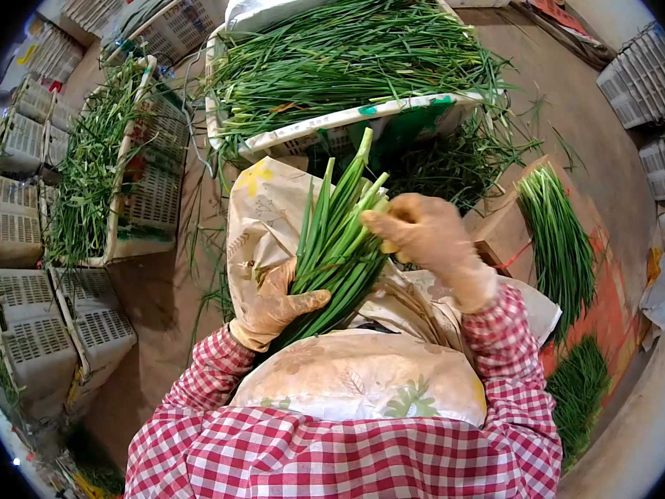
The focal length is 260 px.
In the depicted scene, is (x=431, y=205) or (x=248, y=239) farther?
(x=248, y=239)

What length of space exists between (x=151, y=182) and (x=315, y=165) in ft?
1.765

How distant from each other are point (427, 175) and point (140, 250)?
899 millimetres

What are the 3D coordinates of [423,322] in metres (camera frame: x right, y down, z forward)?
(0.135, 0.109, 0.351)

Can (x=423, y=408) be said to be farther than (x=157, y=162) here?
No

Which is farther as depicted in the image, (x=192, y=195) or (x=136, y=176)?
(x=192, y=195)

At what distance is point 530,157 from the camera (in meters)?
0.720

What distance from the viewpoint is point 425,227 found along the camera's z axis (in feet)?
0.744

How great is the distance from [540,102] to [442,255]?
47.96 inches

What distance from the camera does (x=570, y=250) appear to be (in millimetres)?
404

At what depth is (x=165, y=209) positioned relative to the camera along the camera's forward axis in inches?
29.07

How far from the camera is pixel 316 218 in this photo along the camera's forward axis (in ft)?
0.960

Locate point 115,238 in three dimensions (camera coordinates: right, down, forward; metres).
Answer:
(-0.564, -0.031, 0.480)

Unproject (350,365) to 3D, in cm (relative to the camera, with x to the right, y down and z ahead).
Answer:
(1.6, 10.3, 20.9)

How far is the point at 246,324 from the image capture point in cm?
29.1

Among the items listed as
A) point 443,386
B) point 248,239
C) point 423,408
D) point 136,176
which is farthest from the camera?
point 136,176

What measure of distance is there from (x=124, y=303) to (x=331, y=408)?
1.132 metres

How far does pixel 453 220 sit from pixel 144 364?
1.300 meters

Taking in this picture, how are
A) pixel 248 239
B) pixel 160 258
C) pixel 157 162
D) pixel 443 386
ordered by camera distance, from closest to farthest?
1. pixel 443 386
2. pixel 248 239
3. pixel 157 162
4. pixel 160 258

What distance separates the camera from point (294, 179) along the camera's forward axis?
397 mm

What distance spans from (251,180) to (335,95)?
0.800ft

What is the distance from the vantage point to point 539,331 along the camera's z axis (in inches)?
13.14

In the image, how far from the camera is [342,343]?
261mm
